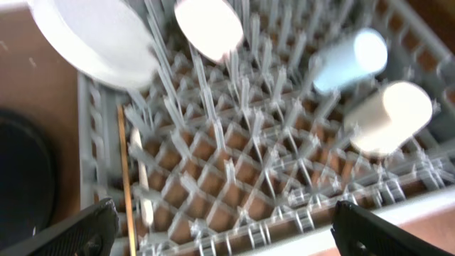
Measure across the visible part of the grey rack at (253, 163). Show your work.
Real size ≈ 50.0 cm
Opposite edges: (79, 128), (449, 128)
Apparent size = 449 − 79 = 370 px
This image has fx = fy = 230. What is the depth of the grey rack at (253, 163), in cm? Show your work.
Depth = focal length × real size ÷ apparent size = 230 × 50.0 ÷ 370 = 31.1 cm
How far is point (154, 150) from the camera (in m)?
0.369
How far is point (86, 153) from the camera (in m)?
0.270
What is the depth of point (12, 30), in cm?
50.3
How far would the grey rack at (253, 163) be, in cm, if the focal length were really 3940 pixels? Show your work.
Depth = focal length × real size ÷ apparent size = 3940 × 50.0 ÷ 370 = 532.4 cm
